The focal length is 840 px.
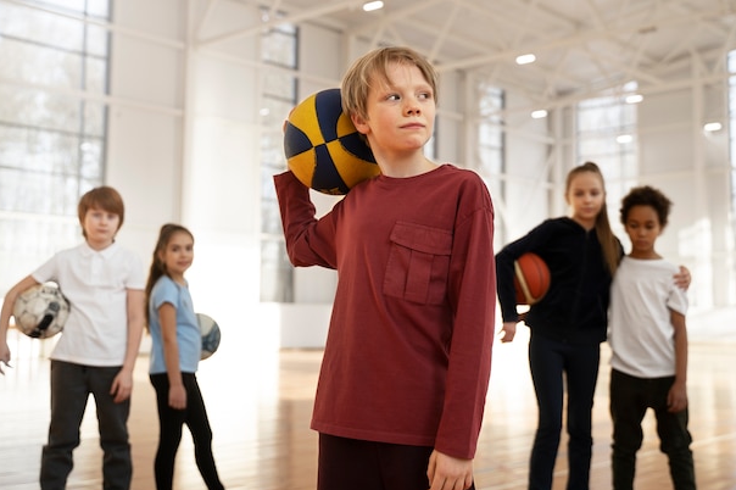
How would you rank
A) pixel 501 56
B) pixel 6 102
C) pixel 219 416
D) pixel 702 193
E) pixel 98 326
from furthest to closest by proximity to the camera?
pixel 702 193, pixel 501 56, pixel 6 102, pixel 219 416, pixel 98 326

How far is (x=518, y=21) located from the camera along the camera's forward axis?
17.0 meters

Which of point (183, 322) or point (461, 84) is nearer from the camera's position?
point (183, 322)

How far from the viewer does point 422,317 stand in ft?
5.05

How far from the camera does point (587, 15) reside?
17.2 m

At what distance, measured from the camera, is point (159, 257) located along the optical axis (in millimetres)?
3522

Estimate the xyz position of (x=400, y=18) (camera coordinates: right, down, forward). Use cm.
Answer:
(62, -436, 1614)

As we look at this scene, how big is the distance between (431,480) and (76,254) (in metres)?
2.26

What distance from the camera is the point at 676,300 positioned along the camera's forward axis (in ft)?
10.9

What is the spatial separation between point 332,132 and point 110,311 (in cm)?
180

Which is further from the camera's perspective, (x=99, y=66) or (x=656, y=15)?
(x=656, y=15)

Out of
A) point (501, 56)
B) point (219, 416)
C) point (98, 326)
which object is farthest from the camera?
point (501, 56)

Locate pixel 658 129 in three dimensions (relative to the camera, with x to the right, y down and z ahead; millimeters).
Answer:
(7015, -2779, 20217)

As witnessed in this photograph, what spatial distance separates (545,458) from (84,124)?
37.6ft

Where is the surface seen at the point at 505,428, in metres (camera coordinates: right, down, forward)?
(1.00, 1.34, 6.11)

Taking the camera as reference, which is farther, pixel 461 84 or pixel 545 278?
pixel 461 84

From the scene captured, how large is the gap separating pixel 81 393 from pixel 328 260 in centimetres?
176

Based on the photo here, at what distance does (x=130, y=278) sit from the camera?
332cm

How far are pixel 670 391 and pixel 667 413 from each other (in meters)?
0.10

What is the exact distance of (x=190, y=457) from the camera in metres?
4.84

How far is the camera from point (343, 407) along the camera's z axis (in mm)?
1546

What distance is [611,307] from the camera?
340 cm

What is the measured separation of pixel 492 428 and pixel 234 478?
8.05 feet
